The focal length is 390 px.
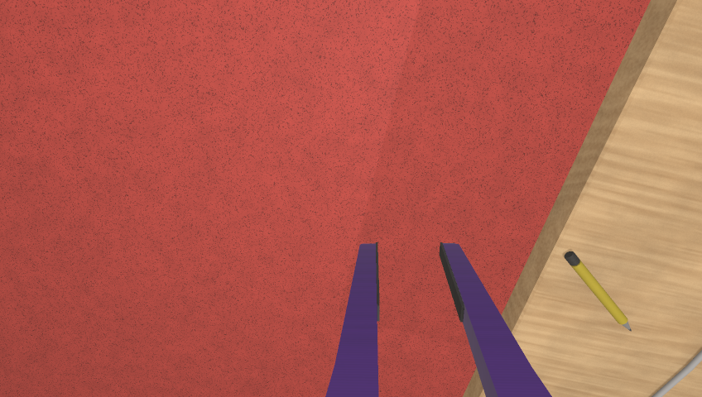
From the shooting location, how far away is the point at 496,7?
3.379 feet

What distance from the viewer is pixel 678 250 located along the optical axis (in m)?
0.299

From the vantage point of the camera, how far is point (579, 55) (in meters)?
1.067

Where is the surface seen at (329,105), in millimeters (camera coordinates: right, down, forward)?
(-61, -271, 1145)

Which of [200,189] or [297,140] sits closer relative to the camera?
[297,140]

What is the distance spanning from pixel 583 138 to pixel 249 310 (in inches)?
48.98

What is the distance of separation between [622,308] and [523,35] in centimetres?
93.2

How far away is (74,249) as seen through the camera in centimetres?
137.5

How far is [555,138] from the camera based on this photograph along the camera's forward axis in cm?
115.9

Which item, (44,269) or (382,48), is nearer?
(382,48)

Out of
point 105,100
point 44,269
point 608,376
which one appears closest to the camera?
point 608,376

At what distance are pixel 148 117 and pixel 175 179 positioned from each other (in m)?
0.203

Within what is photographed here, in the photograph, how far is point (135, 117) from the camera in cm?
118.2

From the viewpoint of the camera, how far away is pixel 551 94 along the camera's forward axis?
3.642 ft

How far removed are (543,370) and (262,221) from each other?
41.84 inches

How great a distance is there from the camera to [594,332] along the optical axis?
13.09 inches

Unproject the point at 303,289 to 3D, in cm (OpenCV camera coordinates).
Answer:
(-17.0, 32.6, 140.5)
